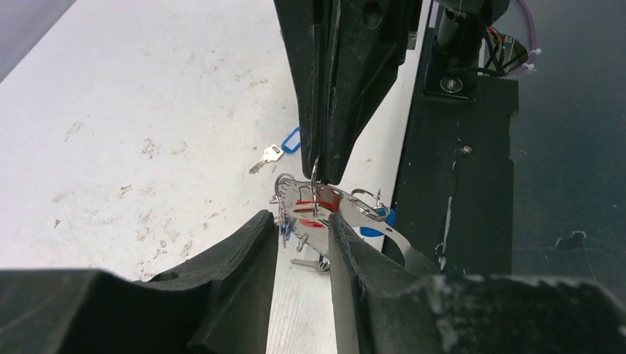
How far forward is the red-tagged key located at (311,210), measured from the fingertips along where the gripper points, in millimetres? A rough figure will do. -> 17 mm.
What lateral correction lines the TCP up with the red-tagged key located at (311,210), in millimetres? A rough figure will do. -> 5 mm right.
